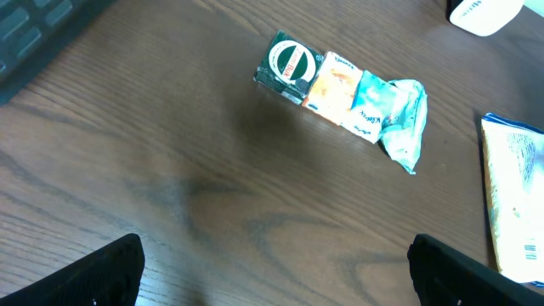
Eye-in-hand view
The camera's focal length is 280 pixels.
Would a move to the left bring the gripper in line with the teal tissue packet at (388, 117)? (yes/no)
No

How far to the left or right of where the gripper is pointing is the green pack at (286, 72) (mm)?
Right by 13 millimeters

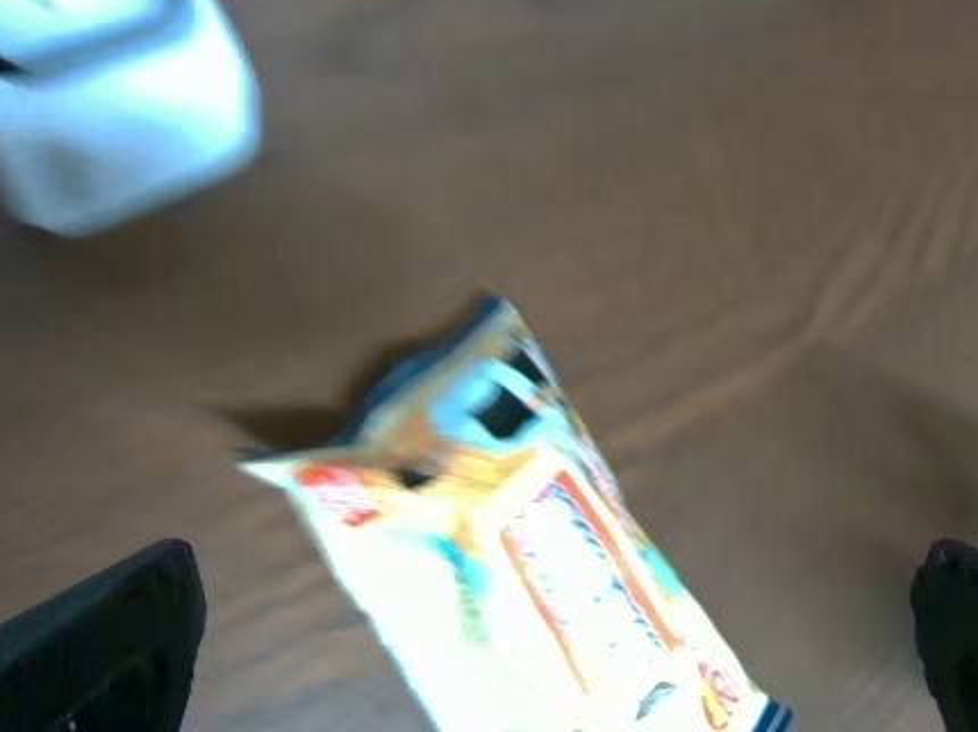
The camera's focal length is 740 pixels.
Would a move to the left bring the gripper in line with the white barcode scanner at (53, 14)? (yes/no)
Yes

